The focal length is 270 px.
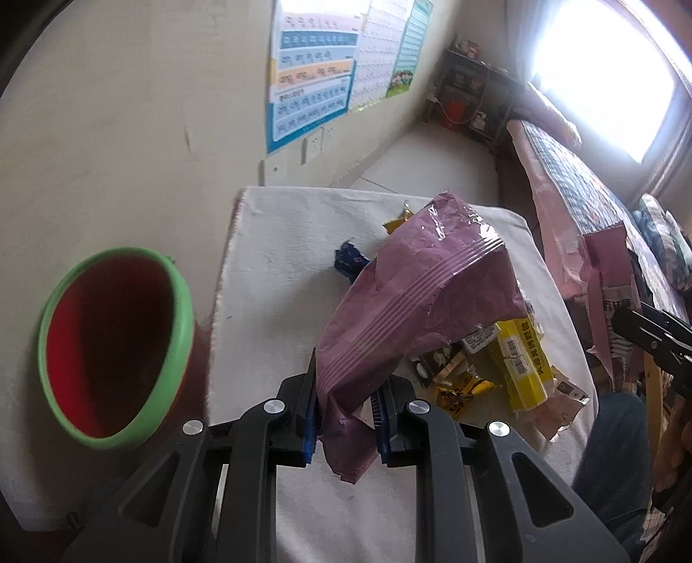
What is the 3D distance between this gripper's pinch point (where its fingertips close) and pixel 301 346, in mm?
130

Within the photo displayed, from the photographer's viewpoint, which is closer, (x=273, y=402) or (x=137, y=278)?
(x=273, y=402)

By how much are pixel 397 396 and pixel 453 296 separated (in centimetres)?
4.2

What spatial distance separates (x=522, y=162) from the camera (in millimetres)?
952

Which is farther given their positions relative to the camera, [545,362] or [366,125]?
[366,125]

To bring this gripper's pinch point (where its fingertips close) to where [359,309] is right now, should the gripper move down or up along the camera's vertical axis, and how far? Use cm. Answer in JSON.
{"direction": "up", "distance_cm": 2.9}

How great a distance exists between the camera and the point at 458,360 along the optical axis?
9.79 inches

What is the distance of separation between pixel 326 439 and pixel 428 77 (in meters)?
2.082

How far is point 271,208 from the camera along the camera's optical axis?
344mm

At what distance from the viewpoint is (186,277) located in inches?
18.49

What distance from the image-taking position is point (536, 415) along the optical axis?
0.748 feet

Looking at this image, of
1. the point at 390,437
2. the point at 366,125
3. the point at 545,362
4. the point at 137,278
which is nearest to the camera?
the point at 390,437

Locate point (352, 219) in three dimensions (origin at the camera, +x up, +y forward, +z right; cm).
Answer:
(9.9, 35.8, 0.9)

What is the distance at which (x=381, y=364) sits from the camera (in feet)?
0.265

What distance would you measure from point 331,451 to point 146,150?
39.8cm

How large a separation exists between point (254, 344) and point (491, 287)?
0.700 ft

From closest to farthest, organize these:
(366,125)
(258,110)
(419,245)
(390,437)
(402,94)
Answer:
(390,437)
(419,245)
(258,110)
(366,125)
(402,94)

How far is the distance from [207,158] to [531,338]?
533 mm

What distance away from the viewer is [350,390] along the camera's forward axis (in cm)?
8.1

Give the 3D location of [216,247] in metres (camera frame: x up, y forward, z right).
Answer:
(0.095, 0.525, -0.280)

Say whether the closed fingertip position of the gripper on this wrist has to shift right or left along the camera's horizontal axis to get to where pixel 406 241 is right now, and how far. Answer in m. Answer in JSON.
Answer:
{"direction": "right", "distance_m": 0.023}

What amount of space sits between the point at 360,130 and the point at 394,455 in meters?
1.076

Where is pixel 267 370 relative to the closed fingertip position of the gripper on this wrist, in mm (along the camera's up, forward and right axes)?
(-38, 102, -72)

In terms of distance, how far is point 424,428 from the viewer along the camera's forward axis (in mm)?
68

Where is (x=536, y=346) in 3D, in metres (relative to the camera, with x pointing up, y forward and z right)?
(-0.059, 0.231, 0.207)

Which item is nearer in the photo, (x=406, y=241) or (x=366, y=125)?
(x=406, y=241)

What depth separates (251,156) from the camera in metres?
0.471
